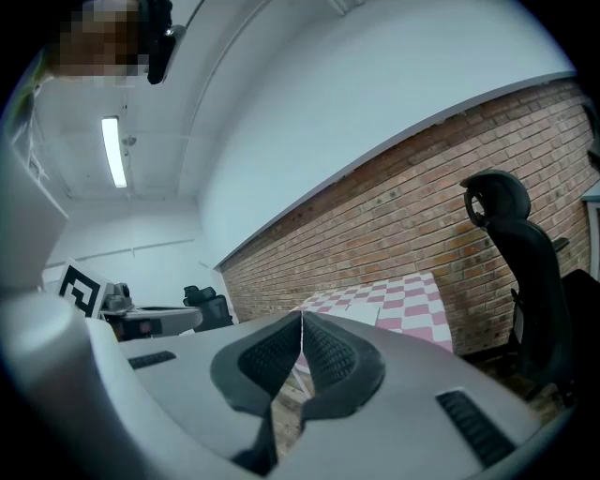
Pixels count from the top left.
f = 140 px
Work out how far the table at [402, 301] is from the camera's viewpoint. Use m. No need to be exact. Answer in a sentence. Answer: The camera sees the table at [402, 301] at a depth of 0.5 m.
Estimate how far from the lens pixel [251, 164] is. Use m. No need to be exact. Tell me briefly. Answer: By my estimate, pixel [251, 164] is 1.2 m from the camera.
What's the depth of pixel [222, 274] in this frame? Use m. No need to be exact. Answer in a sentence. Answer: Seen from the camera, pixel [222, 274] lies at a depth of 2.6 m.
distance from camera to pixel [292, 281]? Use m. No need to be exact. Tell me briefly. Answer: From the lens, pixel [292, 281] is about 1.3 m away.
